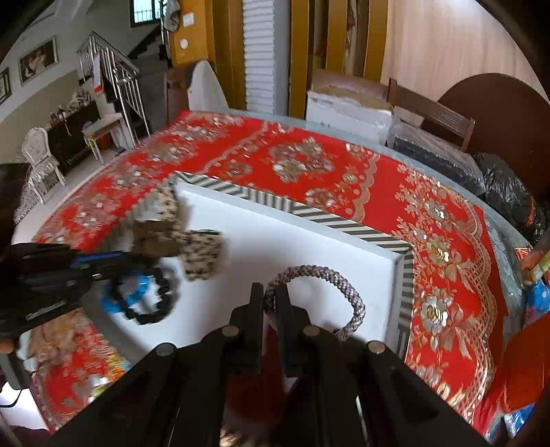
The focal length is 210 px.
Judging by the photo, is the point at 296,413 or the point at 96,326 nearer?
the point at 296,413

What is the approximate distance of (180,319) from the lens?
183 mm

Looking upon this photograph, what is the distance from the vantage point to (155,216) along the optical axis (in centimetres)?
26.7

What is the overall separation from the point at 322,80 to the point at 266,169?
0.72 metres

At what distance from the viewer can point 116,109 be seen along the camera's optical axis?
1.80 metres

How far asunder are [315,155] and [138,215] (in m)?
0.32

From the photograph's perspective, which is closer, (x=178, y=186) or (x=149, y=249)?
(x=149, y=249)

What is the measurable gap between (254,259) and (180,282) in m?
0.08

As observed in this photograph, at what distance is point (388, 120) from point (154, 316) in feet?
2.08

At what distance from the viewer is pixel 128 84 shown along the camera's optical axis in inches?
53.68

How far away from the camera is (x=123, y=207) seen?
0.964ft

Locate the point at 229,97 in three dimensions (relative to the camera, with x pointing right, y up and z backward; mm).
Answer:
(-203, 784, -1000)

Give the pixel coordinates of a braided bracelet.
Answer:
(343, 285)

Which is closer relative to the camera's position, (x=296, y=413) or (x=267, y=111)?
(x=296, y=413)

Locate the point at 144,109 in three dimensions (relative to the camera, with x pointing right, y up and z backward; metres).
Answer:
(-1.305, 1.362, -1.702)

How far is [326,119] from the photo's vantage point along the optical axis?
0.54m

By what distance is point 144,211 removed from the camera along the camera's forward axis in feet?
0.82

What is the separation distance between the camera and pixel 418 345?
15.6 cm
